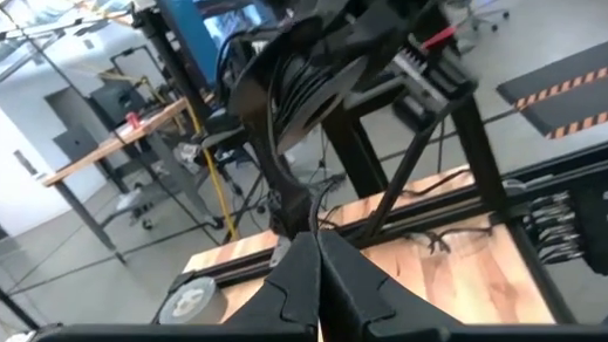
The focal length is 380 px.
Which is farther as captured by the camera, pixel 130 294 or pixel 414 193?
pixel 130 294

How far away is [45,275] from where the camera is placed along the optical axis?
390.9 centimetres

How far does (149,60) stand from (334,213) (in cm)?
498.4

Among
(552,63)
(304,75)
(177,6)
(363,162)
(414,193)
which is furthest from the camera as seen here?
(552,63)

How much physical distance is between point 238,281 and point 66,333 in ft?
2.757

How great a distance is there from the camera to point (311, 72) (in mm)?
231

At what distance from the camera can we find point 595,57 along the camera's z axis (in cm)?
247.3

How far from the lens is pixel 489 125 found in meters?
2.378

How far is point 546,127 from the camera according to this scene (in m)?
2.079

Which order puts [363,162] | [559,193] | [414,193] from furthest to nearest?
[363,162]
[414,193]
[559,193]

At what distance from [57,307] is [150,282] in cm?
106.1

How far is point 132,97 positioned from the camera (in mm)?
3970

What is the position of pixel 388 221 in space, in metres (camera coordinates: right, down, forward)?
(0.163, 0.100, 0.748)

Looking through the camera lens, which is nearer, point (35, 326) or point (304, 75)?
point (304, 75)

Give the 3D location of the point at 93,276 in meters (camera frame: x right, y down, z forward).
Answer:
(-1.918, 0.963, 3.311)

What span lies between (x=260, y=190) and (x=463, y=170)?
2.508m

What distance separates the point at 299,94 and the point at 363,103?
2.740ft

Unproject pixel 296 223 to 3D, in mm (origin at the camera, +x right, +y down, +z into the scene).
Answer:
(-15, 104, 755)

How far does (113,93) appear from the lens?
12.882ft

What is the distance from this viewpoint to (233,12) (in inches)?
47.13

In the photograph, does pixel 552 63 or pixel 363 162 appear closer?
pixel 363 162

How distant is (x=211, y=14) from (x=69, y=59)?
4870 mm

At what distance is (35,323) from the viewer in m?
2.599
